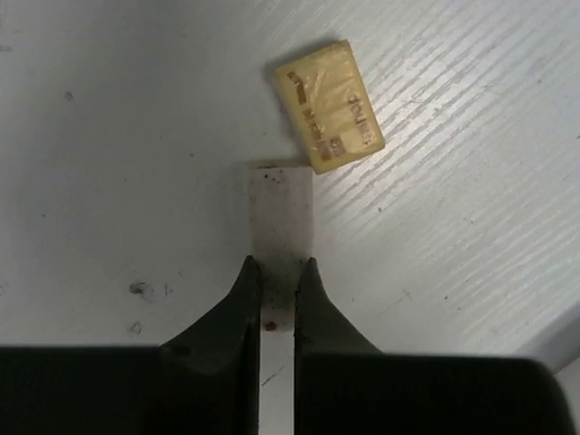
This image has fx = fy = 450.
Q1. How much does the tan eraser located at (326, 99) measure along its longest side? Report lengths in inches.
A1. 1.2 inches.

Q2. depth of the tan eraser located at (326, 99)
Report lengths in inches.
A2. 4.8 inches.

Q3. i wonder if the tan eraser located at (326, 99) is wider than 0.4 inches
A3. Yes.

